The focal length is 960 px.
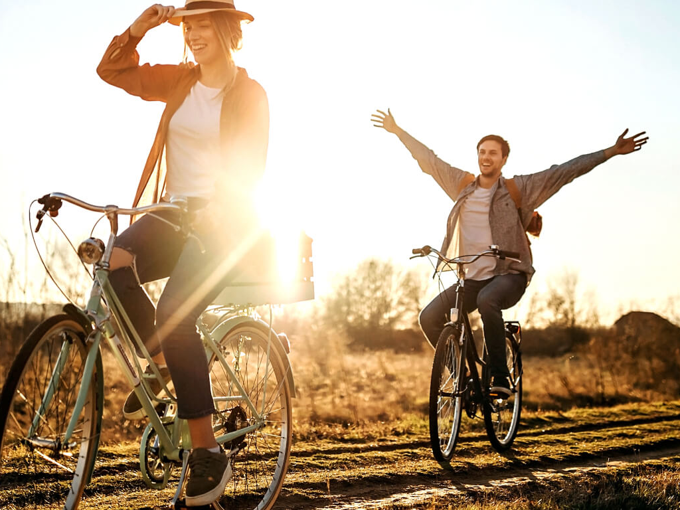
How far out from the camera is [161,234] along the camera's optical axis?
362 cm

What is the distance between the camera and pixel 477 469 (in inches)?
238

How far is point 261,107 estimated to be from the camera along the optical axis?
150 inches

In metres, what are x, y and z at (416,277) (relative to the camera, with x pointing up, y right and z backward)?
(-0.96, 3.28, -41.68)

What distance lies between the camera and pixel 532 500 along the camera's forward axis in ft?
16.1

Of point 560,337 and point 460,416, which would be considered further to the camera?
point 560,337

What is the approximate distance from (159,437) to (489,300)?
3.44m

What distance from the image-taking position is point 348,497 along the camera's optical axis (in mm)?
4989

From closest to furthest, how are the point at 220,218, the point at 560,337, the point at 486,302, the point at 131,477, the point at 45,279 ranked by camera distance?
the point at 220,218, the point at 131,477, the point at 486,302, the point at 45,279, the point at 560,337

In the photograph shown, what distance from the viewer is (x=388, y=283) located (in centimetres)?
4135

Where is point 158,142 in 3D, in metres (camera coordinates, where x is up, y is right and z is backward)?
(0.47, -0.75, -3.94)

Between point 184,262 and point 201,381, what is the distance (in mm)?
454

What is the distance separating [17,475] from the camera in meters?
4.19

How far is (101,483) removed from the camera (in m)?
4.97

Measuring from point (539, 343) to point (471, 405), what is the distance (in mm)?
33488

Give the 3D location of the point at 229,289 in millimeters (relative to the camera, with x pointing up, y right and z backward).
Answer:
(-142, -461, -3972)

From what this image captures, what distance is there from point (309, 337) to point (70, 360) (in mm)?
30600

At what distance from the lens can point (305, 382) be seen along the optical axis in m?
22.1

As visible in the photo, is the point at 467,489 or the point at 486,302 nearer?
the point at 467,489

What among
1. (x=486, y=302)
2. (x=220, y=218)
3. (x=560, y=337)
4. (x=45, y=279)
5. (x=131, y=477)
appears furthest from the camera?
(x=560, y=337)

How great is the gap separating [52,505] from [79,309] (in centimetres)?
160

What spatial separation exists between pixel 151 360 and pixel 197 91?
3.62ft
